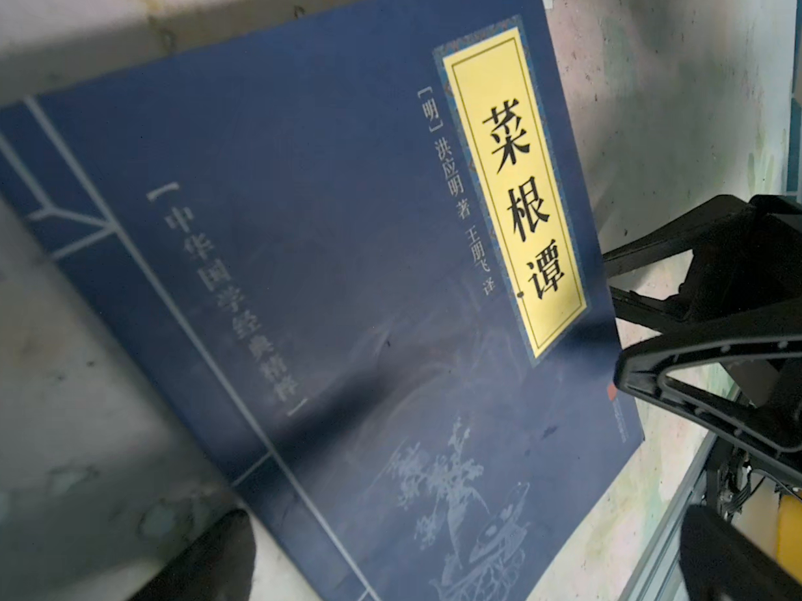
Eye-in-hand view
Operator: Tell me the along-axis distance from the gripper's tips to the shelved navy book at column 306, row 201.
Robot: 2.5 cm
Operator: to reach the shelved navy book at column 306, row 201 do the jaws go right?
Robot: No
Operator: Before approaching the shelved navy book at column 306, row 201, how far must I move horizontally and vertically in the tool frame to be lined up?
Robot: Left 3.1 cm, up 6.0 cm
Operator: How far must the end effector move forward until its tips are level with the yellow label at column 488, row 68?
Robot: 6.4 cm
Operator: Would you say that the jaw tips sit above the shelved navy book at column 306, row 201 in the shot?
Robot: No
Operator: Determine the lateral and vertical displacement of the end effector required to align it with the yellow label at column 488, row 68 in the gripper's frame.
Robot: Right 0.8 cm, up 8.1 cm
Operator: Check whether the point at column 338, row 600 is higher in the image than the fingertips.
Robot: No
